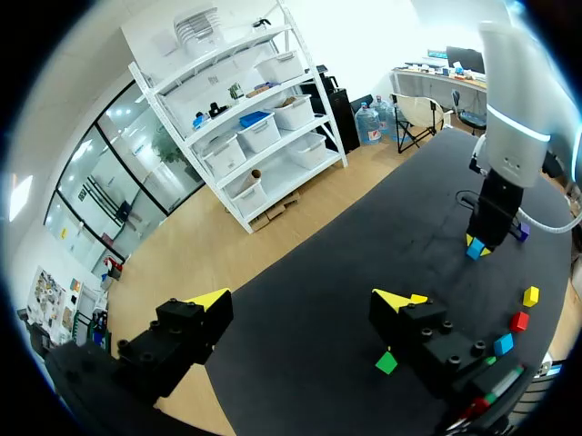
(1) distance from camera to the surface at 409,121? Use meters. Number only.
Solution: 1.330
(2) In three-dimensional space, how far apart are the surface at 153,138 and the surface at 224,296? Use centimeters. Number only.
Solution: 299.9
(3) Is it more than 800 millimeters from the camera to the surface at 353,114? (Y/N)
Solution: Y.
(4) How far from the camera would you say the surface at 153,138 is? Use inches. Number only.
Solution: 75.9
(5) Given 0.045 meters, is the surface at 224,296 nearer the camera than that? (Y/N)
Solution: N.
